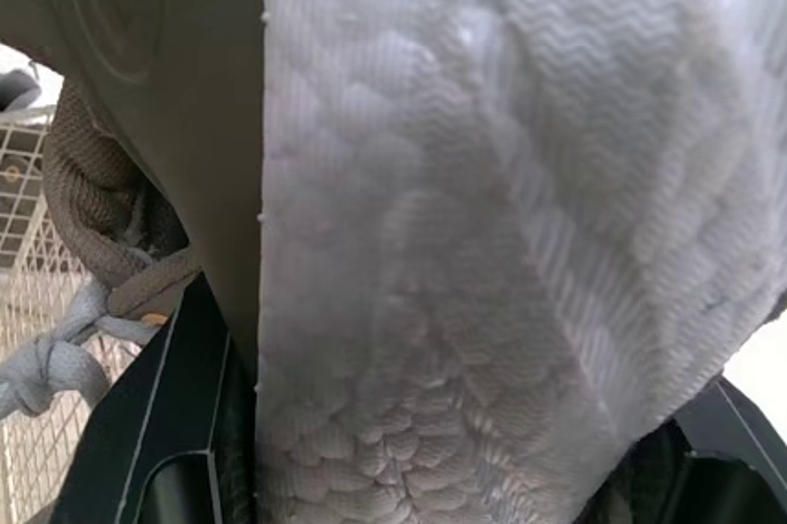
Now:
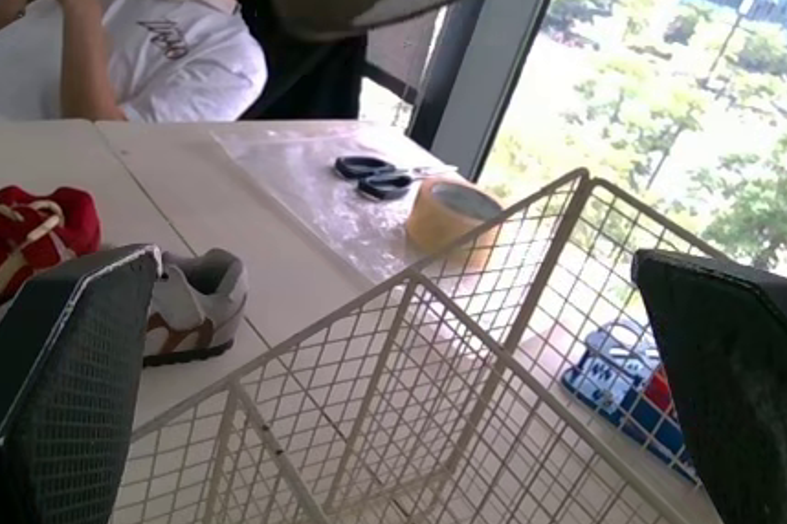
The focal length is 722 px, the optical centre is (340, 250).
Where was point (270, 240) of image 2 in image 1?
hidden
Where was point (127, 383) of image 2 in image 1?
on the gripper
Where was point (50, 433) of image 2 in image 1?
on the gripper
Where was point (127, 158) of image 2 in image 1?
out of view
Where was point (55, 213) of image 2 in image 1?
out of view
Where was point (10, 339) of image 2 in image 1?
on the gripper
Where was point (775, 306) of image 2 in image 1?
on the gripper
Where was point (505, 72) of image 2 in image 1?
out of view
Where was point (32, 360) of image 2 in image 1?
on the gripper
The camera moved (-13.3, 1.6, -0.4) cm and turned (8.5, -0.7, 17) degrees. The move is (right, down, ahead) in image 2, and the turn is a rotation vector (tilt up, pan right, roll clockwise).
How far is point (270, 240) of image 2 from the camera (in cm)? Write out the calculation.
In image 1: hidden, so can't triangulate
Depth ≈ 63.8 cm
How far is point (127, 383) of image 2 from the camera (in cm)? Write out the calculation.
In image 1: it moves with the camera, so can't triangulate
Depth ≈ 8.9 cm
